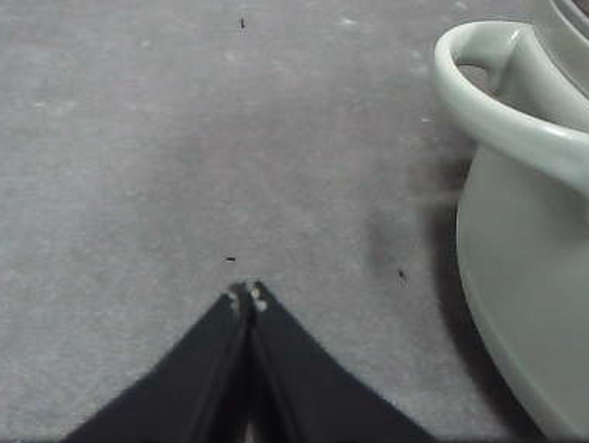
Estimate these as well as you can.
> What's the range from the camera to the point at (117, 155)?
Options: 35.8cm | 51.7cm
35.8cm
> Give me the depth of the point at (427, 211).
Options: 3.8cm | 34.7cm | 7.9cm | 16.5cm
34.7cm
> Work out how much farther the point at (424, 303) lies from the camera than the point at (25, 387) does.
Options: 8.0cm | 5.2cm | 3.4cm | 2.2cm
5.2cm
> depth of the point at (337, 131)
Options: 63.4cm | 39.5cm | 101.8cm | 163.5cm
39.5cm
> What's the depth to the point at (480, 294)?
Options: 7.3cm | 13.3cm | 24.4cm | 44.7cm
24.4cm
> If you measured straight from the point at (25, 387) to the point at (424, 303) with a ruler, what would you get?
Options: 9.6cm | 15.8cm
15.8cm
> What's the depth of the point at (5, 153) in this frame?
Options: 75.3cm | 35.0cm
35.0cm
